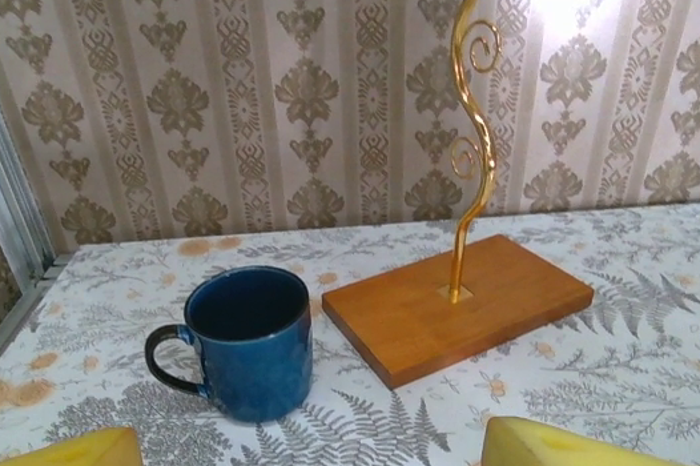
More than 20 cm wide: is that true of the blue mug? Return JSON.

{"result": false}

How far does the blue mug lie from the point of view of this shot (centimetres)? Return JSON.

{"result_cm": 33.1}

